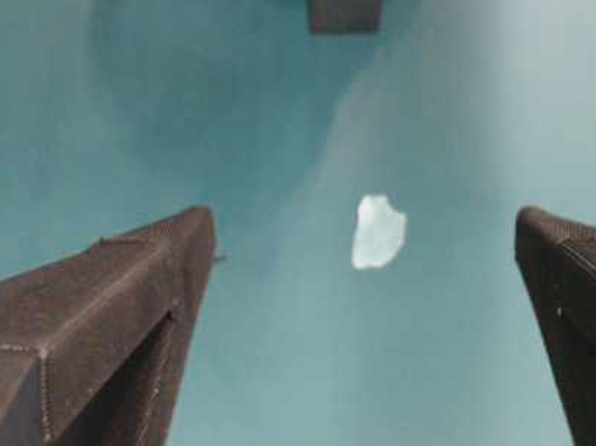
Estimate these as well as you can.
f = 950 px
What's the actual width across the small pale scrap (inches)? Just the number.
0.5
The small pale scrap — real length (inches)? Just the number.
0.7
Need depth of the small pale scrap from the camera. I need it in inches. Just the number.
9.0
